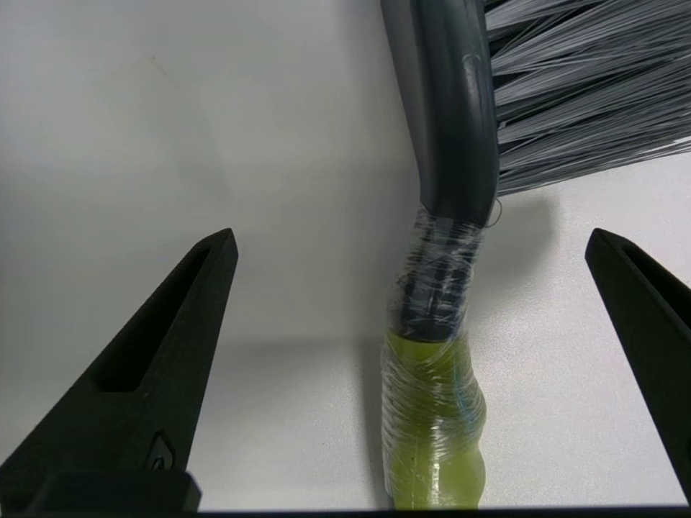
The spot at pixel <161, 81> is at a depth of 134 mm.
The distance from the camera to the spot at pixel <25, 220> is 139 mm.
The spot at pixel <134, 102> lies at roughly 135 mm from the camera.
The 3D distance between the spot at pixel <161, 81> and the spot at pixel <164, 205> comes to 34 mm.
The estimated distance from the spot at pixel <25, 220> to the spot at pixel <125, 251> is 28 mm.
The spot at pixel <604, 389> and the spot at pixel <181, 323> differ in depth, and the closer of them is the spot at pixel <181, 323>.
